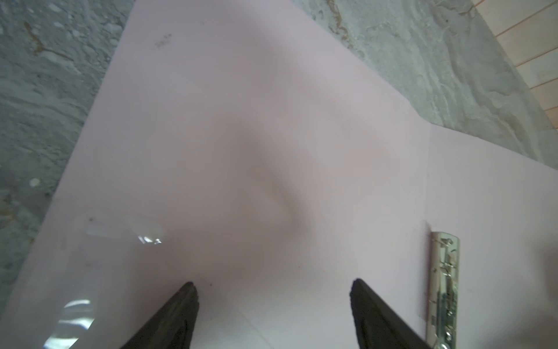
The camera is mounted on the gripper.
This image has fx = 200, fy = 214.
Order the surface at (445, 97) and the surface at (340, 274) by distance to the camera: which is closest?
Between the surface at (445, 97) and the surface at (340, 274), the lens is nearest to the surface at (340, 274).
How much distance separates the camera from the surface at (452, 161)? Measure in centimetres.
The z-distance from the camera to the surface at (452, 161) is 21.7 centimeters.
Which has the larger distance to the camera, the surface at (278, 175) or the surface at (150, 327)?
Out of the surface at (278, 175) and the surface at (150, 327), the one further from the camera is the surface at (278, 175).
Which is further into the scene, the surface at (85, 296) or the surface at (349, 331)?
Of the surface at (85, 296) and the surface at (349, 331), the one with the larger depth is the surface at (349, 331).
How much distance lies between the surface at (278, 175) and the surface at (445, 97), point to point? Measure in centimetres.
Measured point to point, the surface at (278, 175) and the surface at (445, 97) are 23.7 centimeters apart.
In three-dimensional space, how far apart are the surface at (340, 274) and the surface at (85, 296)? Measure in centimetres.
The 3D distance between the surface at (340, 274) and the surface at (85, 296) comes to 14.3 centimeters.
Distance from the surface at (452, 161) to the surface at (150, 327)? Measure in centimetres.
The straight-line distance between the surface at (150, 327) and the surface at (452, 161) is 29.2 centimeters.
